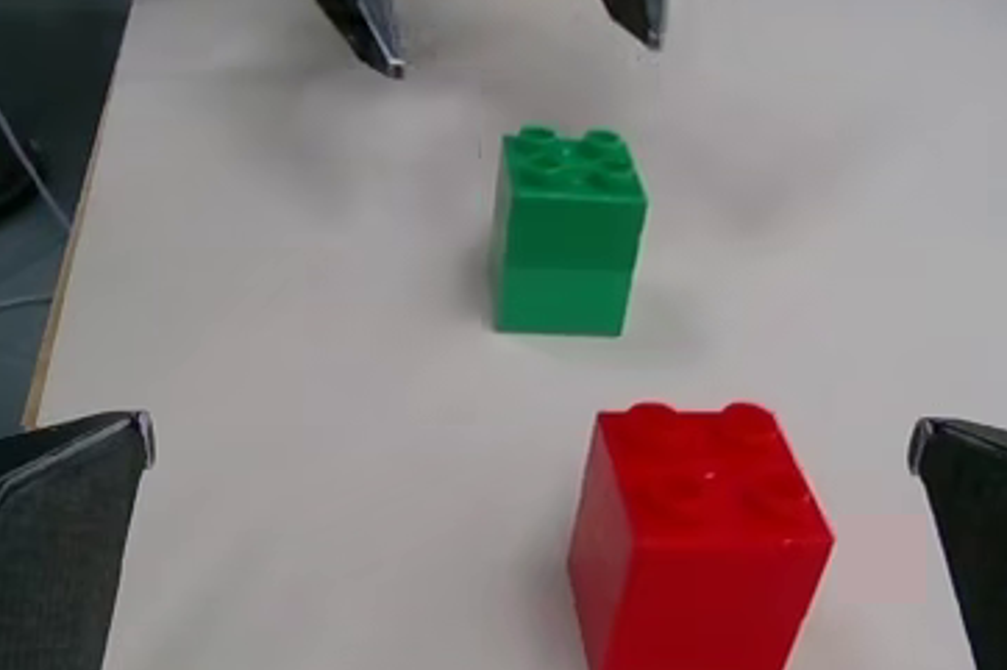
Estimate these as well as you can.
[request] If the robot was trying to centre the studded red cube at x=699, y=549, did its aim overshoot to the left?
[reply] yes
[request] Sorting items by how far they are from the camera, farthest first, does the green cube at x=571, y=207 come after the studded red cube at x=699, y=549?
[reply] no
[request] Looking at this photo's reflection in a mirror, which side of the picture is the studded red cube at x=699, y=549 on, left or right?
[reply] left
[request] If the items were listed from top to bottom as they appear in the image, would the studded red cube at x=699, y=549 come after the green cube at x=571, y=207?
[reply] yes
